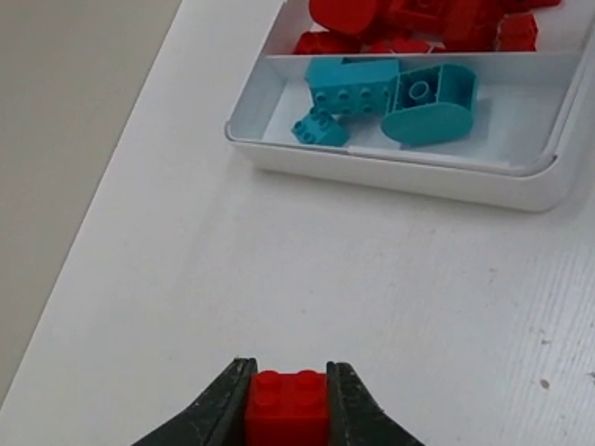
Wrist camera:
with the white tray at [540, 98] stationary, does the gripper need to move left to line up with it? (Y/N)
Answer:
N.
In the wrist camera's frame, what's the left/right, up/down and forward/back translation from the small red lego at [286, 404] to the white tray at [540, 98]? (in m)
Answer:
right by 0.152, up by 0.154, forward by 0.274
